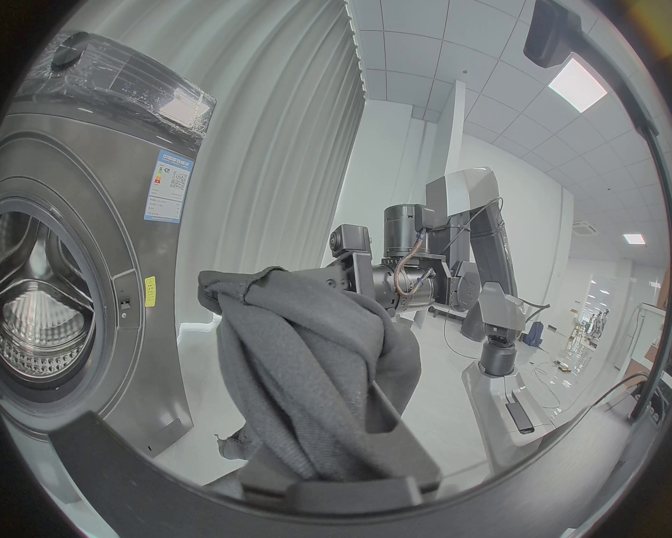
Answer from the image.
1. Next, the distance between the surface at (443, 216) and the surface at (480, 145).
About 3.39m.
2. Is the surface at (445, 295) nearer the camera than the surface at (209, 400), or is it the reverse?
The surface at (445, 295).
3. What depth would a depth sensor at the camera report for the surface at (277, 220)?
About 1.27m.
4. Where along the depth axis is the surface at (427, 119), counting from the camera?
About 2.14m.
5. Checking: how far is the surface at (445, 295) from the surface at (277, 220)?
About 1.27m.
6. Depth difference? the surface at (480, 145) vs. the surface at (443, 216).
About 1.83m.
